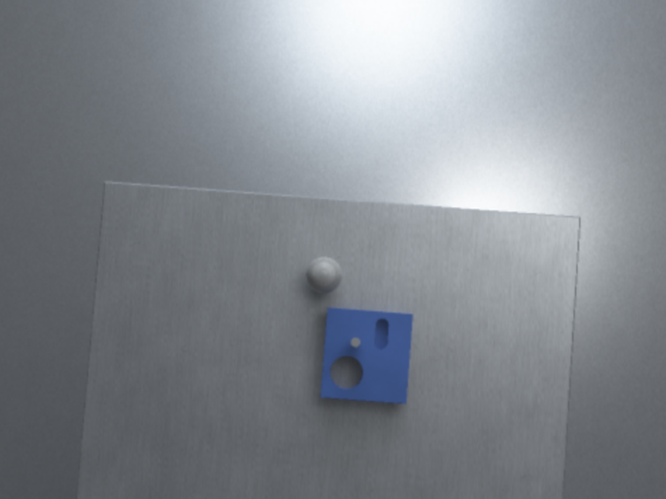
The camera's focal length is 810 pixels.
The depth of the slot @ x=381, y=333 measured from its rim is 9 millimetres.
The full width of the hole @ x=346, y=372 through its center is 36 millimetres.
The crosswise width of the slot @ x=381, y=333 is 14 millimetres.
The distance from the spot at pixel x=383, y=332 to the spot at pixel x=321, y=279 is 91 millimetres.
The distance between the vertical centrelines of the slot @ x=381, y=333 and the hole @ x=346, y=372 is 57 millimetres.
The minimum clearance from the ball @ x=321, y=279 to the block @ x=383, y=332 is 16 millimetres.
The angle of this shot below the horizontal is 83 deg.
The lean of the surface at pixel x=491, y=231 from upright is 90 deg.
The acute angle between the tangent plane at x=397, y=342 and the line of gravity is 90 deg.
